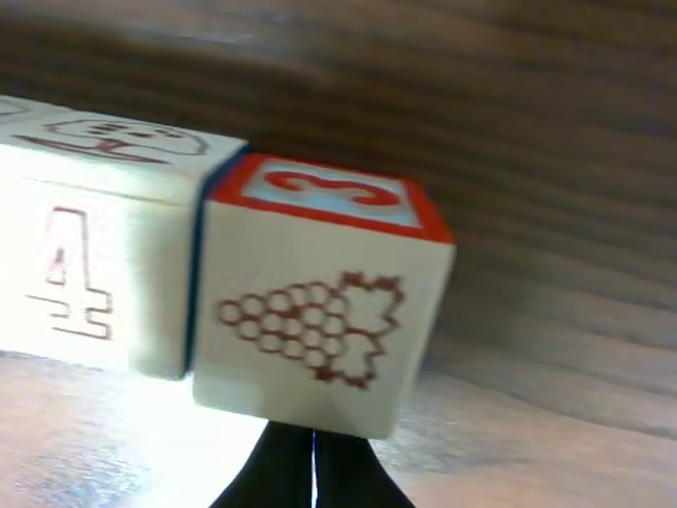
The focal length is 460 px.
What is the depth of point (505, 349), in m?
0.089
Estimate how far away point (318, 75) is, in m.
0.073
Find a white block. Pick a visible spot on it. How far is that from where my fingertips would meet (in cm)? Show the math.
Where the fingertips would meet: at (303, 420), depth: about 9.5 cm
White block: at (329, 244), depth: about 5.5 cm
Ahead = object depth - fingertip depth = 5.5 - 9.5 = -4.0 cm
Right of the fingertips: about 0.3 cm
Down from the fingertips: about -3.6 cm
Distance = sqrt(ahead^2 + right^2 + down^2) = sqrt((-4.0)^2 + 0.3^2 + (-3.6)^2) = 5.4 cm
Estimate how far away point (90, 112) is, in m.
0.076
